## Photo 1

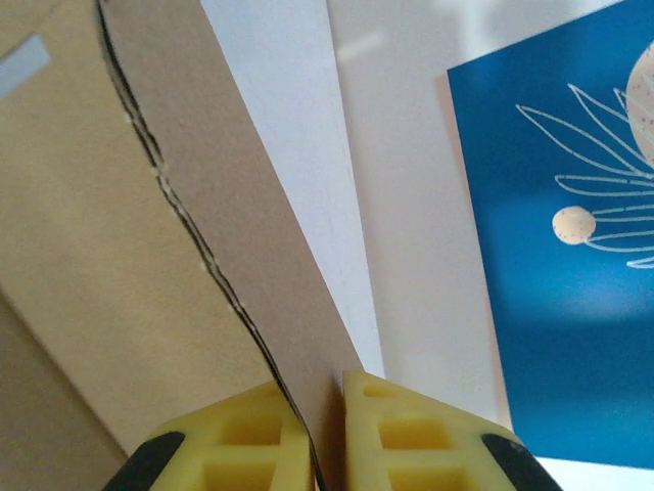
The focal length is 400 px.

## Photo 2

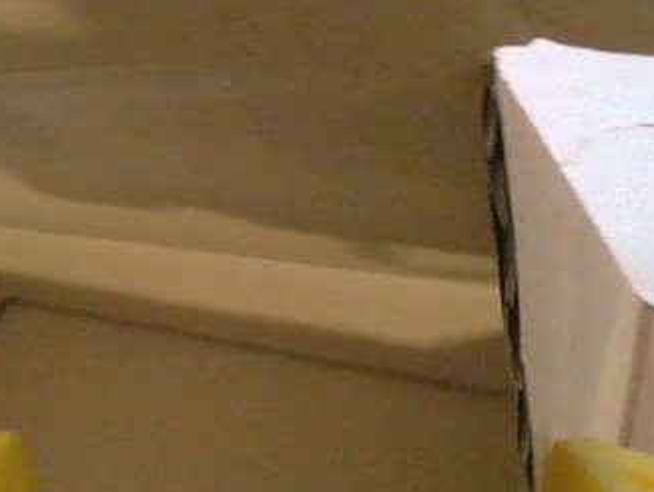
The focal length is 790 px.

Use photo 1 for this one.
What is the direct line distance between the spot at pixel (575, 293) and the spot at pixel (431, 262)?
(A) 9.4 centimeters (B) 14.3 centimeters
(B) 14.3 centimeters
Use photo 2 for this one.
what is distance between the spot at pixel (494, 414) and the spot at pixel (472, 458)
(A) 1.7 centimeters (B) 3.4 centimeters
(A) 1.7 centimeters
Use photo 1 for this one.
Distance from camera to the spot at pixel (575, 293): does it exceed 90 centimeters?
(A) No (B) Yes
(A) No
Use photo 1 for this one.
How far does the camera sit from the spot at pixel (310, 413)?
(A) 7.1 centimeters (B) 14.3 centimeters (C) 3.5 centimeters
(A) 7.1 centimeters
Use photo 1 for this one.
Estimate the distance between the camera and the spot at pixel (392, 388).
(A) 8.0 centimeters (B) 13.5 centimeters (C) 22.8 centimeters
(A) 8.0 centimeters
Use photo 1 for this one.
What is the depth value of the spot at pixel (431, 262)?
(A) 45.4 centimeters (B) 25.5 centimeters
(A) 45.4 centimeters
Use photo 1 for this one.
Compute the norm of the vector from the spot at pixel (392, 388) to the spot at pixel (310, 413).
1.9 centimeters.
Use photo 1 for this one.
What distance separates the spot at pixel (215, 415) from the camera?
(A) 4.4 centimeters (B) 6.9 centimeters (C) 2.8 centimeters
(B) 6.9 centimeters
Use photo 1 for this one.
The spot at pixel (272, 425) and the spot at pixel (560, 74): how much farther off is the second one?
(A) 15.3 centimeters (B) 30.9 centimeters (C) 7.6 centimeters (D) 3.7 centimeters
(B) 30.9 centimeters
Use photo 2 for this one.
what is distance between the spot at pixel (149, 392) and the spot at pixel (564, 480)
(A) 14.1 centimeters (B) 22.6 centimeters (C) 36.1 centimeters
(B) 22.6 centimeters
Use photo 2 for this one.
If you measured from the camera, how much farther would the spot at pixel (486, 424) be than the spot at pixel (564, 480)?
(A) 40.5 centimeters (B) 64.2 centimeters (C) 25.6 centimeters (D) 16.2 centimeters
(D) 16.2 centimeters
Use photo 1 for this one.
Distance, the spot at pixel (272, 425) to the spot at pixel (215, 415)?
1.0 centimeters.
